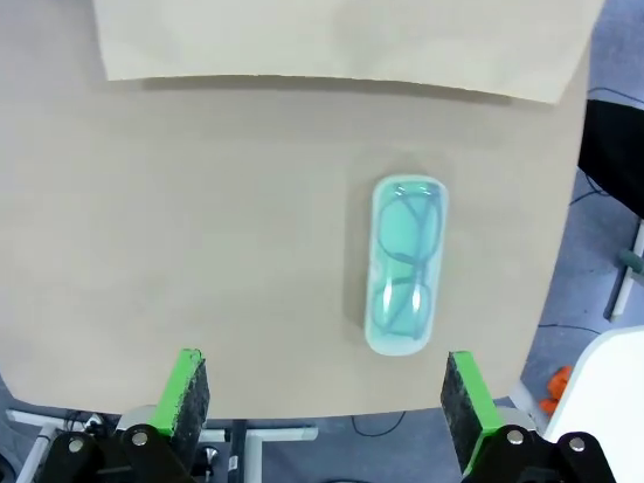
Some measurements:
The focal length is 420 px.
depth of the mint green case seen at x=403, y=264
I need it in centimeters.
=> 33.4 centimeters
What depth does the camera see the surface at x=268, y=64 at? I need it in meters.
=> 0.258 meters
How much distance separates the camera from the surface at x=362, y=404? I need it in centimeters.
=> 42.1 centimeters
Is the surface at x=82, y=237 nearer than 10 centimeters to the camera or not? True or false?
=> false
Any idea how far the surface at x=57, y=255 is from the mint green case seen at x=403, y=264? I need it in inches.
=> 12.0 inches
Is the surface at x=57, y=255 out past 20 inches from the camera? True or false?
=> false
